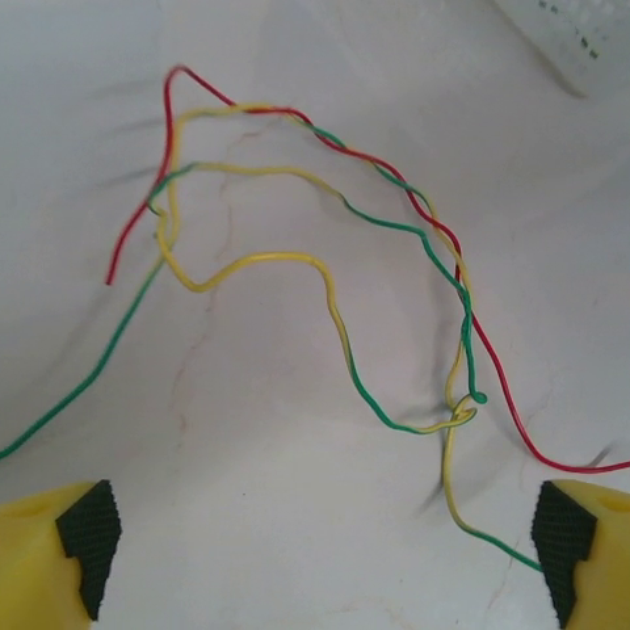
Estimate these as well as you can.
You point straight at the basket seen at (x=600, y=45) after moving 18.6 cm to the right and 8.6 cm up.
The basket seen at (x=600, y=45) lies ahead of the gripper tips, along the gripper axis, by 31.4 cm.
